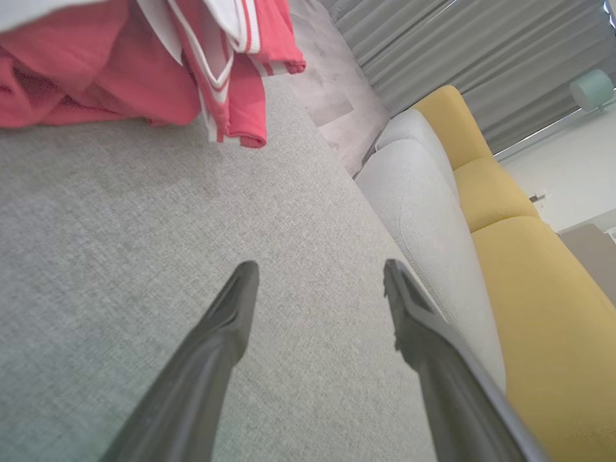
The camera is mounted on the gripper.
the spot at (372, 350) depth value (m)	0.23
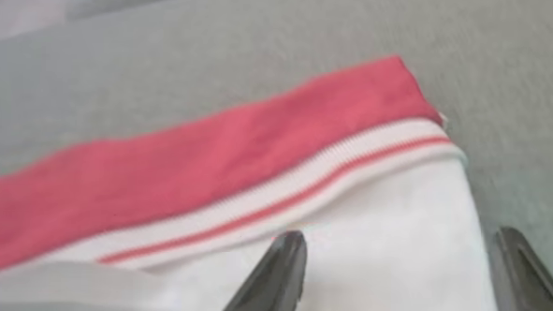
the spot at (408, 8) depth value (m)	0.23
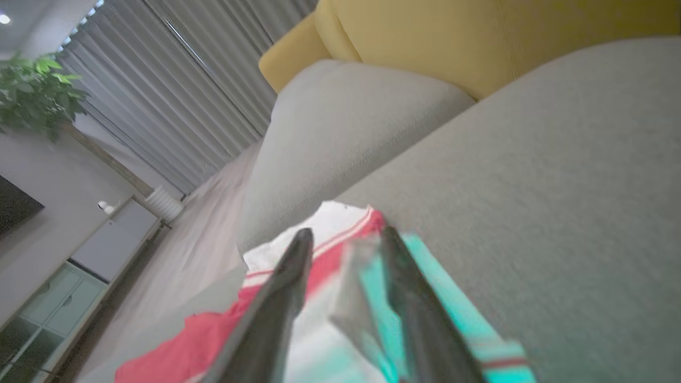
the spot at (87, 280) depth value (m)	1.81
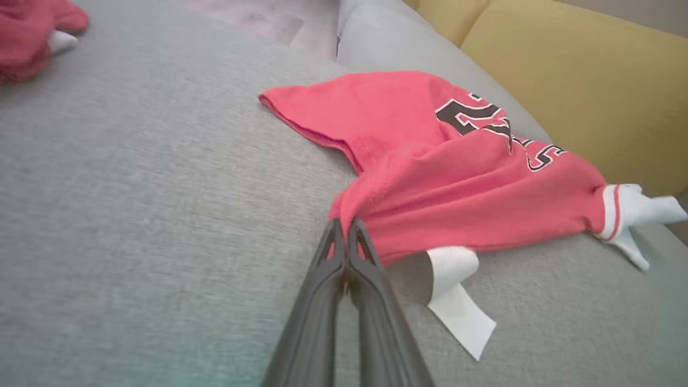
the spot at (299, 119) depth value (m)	0.19
